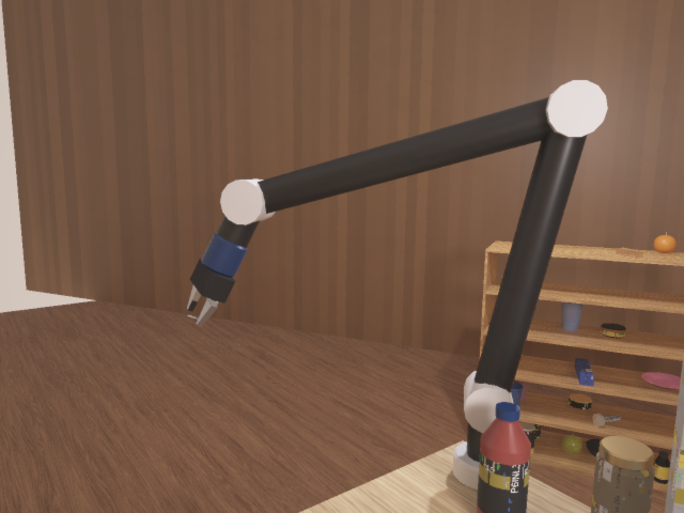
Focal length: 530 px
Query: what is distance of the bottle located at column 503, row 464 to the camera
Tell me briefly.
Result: 0.661 m.
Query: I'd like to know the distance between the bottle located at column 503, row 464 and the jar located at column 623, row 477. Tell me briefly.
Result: Straight line: 0.134 m.
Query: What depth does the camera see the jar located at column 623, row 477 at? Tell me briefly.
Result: Roughly 0.624 m from the viewpoint.
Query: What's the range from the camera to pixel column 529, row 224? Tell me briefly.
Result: 0.706 m or so.
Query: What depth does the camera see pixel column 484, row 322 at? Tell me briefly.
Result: About 2.025 m from the camera.
